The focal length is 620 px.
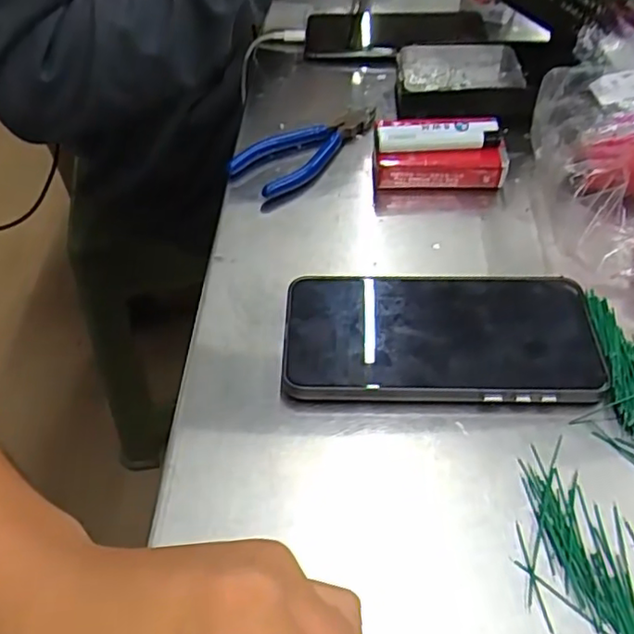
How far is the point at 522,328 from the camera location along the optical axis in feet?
1.06

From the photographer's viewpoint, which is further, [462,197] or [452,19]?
[452,19]

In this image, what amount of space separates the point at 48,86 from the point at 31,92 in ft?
0.05

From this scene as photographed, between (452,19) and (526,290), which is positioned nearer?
(526,290)

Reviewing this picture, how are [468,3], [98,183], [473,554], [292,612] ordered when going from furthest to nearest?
1. [98,183]
2. [468,3]
3. [473,554]
4. [292,612]

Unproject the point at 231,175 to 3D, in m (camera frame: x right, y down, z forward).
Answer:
(-0.060, -0.099, 0.433)

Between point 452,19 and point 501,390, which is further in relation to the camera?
point 452,19

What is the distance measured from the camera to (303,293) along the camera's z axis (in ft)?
1.14

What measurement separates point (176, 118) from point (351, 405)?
0.44 m

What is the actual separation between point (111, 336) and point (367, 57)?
3.101ft

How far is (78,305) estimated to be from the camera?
1368 mm

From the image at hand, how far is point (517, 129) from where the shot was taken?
45.4 cm

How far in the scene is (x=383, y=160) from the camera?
1.340 ft

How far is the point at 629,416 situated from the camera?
11.69 inches

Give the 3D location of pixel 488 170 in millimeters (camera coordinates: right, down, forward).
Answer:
(114, -97, 410)

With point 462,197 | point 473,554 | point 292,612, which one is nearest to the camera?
point 292,612

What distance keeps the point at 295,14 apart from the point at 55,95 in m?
0.30

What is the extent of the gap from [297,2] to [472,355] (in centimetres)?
48.8

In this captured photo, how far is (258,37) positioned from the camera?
536mm

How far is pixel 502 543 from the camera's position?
26.5 cm

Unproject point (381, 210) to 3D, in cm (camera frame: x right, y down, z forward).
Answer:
(4.4, -7.3, 42.6)

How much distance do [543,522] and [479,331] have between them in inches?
3.91

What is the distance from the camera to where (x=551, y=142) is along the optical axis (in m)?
0.42
